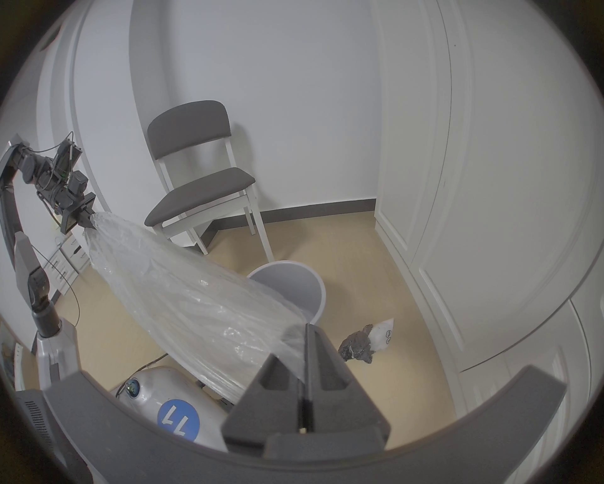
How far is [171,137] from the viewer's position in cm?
52.7

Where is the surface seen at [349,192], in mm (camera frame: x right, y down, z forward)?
(307, -312, 983)

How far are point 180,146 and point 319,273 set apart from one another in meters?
0.870

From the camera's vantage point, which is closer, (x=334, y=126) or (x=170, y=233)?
(x=170, y=233)

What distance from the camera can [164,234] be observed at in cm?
43.9

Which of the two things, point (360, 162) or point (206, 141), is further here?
point (360, 162)

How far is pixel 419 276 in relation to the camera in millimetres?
485

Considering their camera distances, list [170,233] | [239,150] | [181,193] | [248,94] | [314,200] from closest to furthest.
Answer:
1. [170,233]
2. [181,193]
3. [248,94]
4. [239,150]
5. [314,200]

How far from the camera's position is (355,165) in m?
0.874

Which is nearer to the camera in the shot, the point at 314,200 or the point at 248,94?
the point at 248,94

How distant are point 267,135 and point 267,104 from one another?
16.8 cm

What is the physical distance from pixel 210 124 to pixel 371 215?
1.057 m

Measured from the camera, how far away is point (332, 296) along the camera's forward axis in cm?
62.1

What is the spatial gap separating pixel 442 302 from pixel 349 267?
15.96 inches

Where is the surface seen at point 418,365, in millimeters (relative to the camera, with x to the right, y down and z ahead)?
(365, 383, 360)

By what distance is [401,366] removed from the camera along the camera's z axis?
1.221 ft

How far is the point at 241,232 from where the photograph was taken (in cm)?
106.6

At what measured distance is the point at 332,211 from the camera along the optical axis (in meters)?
1.064

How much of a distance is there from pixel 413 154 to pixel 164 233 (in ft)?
2.802

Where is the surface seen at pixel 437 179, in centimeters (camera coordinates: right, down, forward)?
(37.2, -17.1, 34.6)

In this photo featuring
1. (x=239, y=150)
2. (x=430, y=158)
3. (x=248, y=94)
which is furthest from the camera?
(x=239, y=150)

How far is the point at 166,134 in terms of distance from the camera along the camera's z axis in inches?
20.03

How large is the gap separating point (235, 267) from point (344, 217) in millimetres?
731
